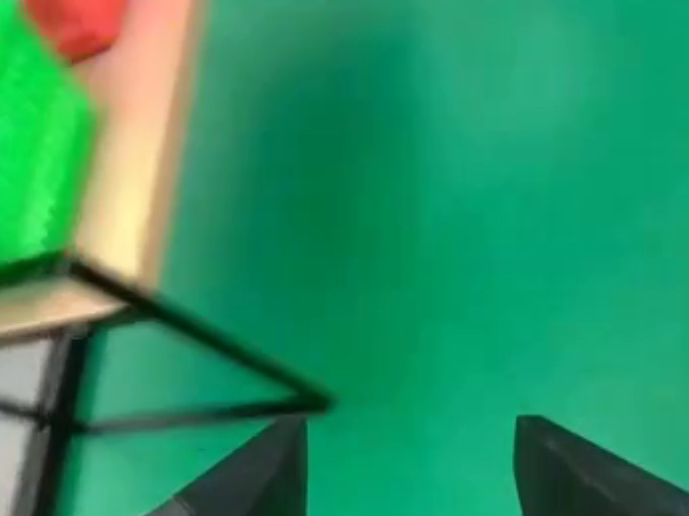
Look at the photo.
<question>Give me the in-plane correction for aiming the gripper at the orange basket @ (76, 2).
(a) 14.3 cm to the right, 10.0 cm down (b) 14.3 cm to the right, 10.0 cm up (c) 14.3 cm to the left, 10.0 cm up (d) 14.3 cm to the left, 10.0 cm down</question>
<answer>(c) 14.3 cm to the left, 10.0 cm up</answer>
